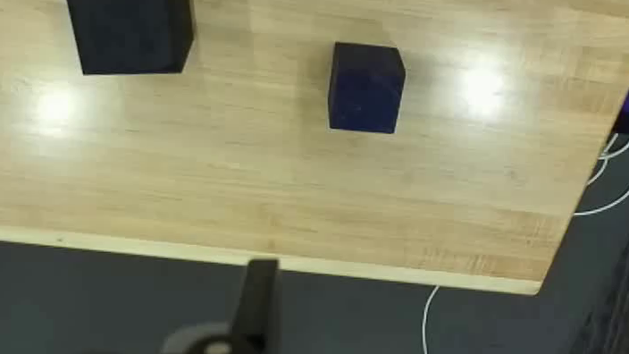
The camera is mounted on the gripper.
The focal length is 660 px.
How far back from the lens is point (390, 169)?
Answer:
56.8 centimetres
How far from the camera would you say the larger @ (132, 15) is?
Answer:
42.9 centimetres
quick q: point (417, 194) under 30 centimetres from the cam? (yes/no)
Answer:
no
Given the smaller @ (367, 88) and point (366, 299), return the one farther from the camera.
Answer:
point (366, 299)
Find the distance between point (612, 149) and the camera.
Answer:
163.3 centimetres
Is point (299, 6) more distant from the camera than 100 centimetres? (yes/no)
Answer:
no
